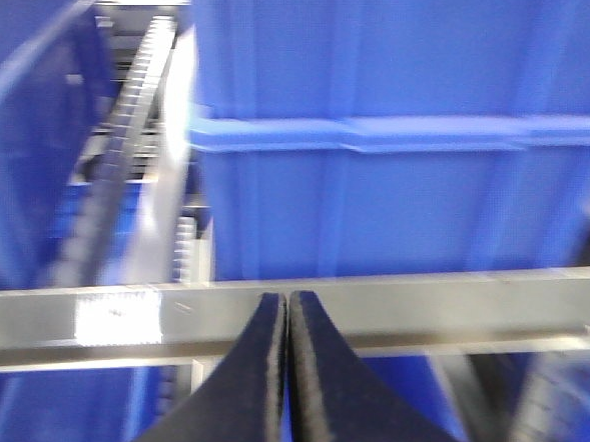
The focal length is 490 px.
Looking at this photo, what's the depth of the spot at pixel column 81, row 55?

0.644 metres

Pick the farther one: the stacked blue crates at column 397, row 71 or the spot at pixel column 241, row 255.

the spot at pixel column 241, row 255

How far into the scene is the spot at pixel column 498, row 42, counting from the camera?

0.360 metres

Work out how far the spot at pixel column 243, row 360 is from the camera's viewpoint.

0.085 metres

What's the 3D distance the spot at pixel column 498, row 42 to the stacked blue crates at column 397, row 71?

0.076 metres

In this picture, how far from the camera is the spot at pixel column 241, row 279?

0.458 metres

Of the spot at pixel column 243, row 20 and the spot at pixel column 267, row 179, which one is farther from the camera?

the spot at pixel column 267, row 179

